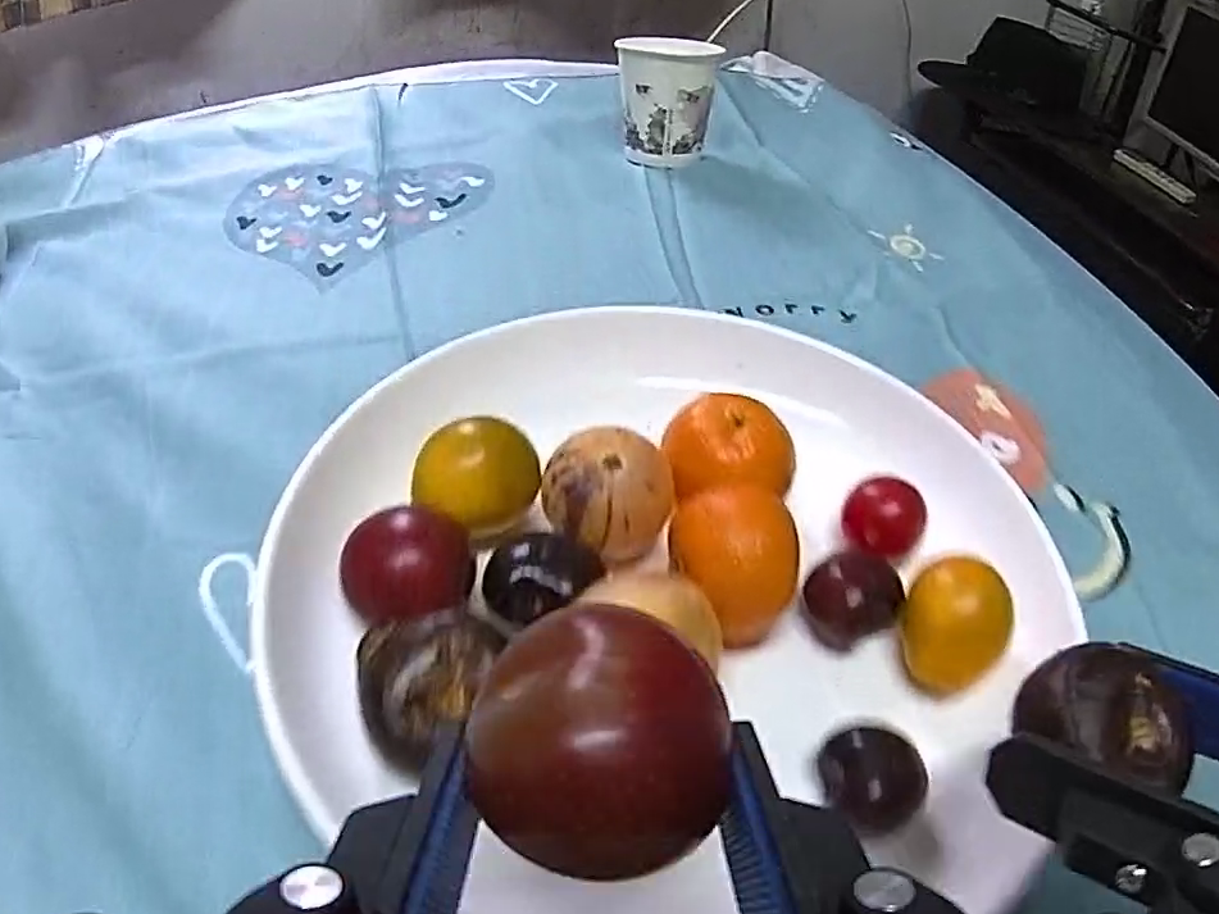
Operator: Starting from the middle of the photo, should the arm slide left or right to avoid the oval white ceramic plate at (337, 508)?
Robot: right
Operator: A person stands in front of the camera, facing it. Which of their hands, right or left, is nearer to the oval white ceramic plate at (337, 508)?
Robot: right
